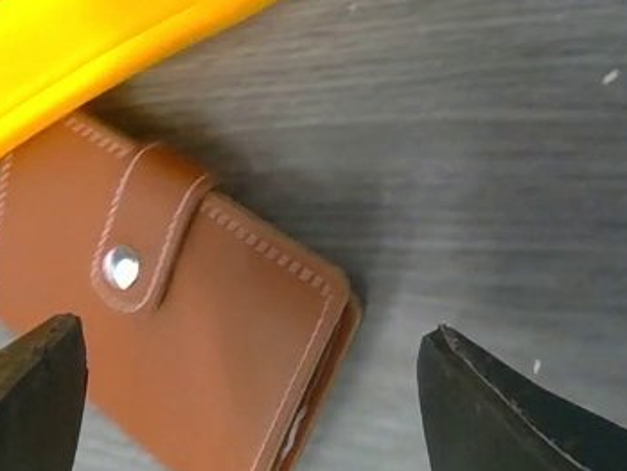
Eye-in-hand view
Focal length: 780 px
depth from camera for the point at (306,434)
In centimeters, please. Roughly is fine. 19 cm
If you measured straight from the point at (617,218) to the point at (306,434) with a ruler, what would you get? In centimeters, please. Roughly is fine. 9 cm
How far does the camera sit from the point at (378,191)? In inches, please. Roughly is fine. 7 in
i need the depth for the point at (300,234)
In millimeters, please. 183 mm
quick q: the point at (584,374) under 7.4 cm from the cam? nope
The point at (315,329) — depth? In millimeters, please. 165 mm
